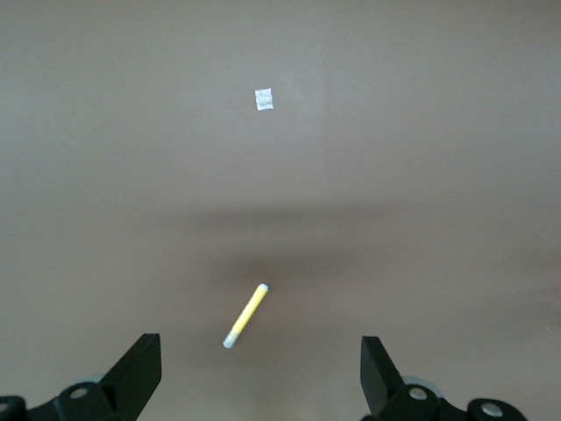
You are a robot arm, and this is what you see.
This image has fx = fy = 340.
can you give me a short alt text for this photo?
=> robot gripper over a nearly empty surface
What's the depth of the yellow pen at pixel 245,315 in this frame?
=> 57.3 cm, roughly.
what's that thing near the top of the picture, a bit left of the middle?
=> it's a small, pale, roughly square patch that looks like a piece of tape or a sticker.
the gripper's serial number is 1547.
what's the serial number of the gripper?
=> it's 1547
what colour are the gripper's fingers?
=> the gripper's fingers are black.
